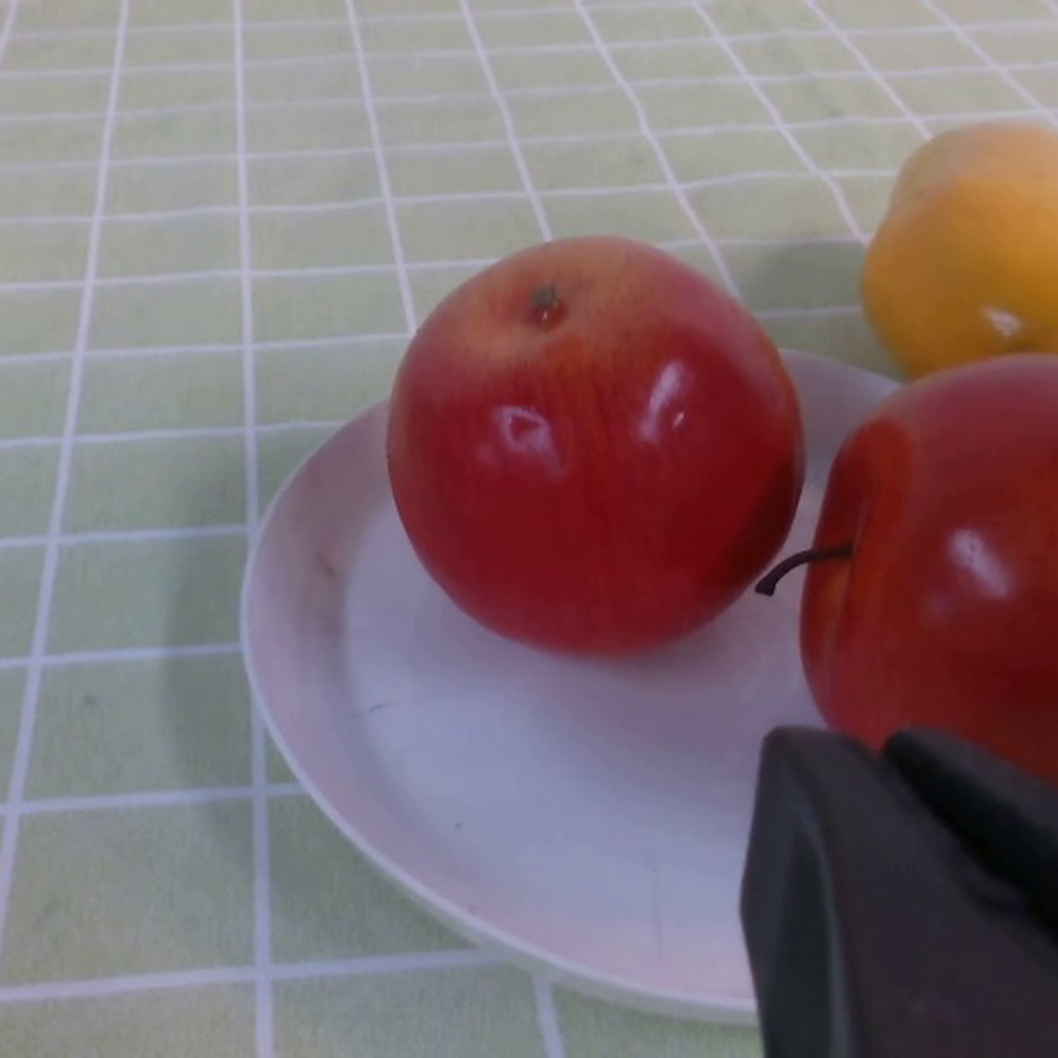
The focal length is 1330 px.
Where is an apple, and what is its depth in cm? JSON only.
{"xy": [594, 417], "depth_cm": 22.7}
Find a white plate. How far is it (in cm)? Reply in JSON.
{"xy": [560, 803], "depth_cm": 25.4}
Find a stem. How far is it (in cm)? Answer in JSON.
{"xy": [790, 563], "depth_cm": 24.8}
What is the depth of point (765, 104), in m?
0.48
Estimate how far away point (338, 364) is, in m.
0.37
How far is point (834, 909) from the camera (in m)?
0.08
